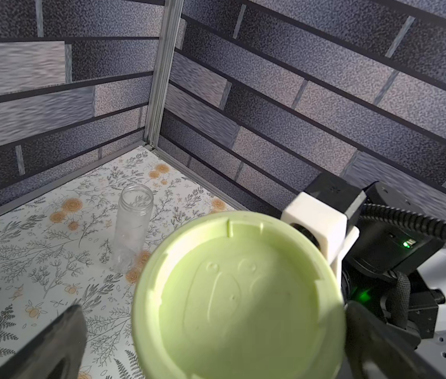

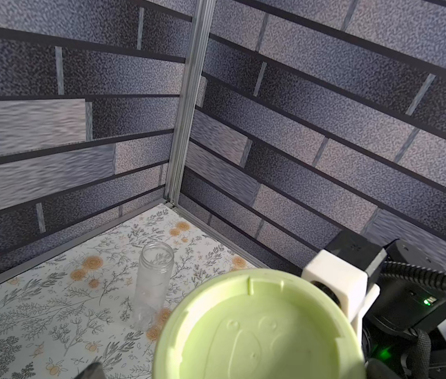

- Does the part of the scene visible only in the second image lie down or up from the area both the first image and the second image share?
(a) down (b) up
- b
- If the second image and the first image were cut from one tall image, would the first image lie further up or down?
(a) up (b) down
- b
